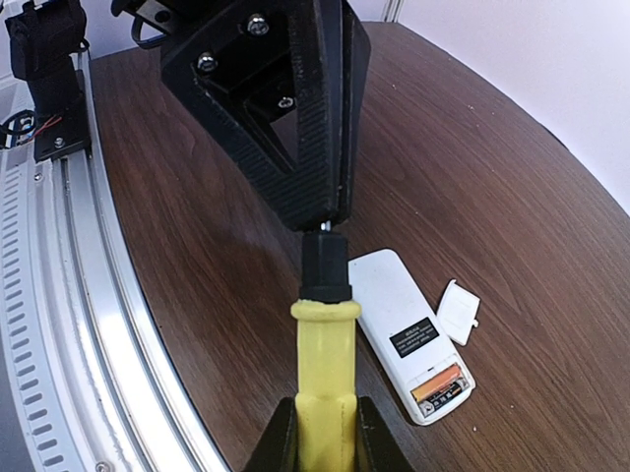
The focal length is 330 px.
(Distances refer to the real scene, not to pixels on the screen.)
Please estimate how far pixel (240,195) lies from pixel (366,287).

Close to 136 millimeters.

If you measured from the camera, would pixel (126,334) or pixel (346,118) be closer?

Pixel (346,118) is in front.

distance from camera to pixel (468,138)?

426 millimeters or so.

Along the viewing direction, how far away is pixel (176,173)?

I'd estimate 290 millimeters.

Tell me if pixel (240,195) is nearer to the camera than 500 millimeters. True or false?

True.

